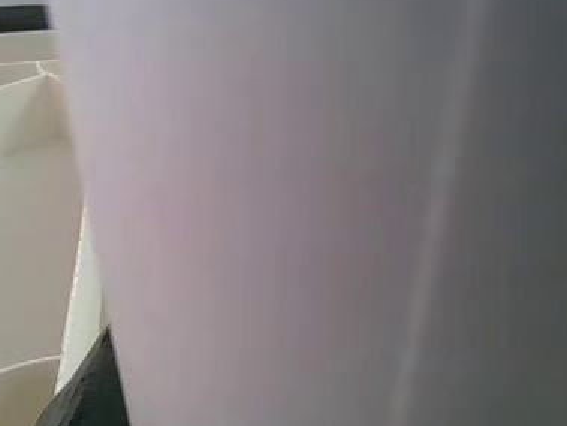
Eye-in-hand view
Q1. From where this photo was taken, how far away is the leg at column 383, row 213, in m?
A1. 0.045 metres.

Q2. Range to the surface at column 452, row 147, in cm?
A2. 4.3 centimetres.

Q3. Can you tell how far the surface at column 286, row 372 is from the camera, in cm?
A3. 5.3 centimetres.

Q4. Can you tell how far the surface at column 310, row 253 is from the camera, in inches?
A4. 1.9 inches.

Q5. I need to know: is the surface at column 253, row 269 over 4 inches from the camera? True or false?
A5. False.

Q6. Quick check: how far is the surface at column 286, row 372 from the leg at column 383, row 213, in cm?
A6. 1.8 centimetres.

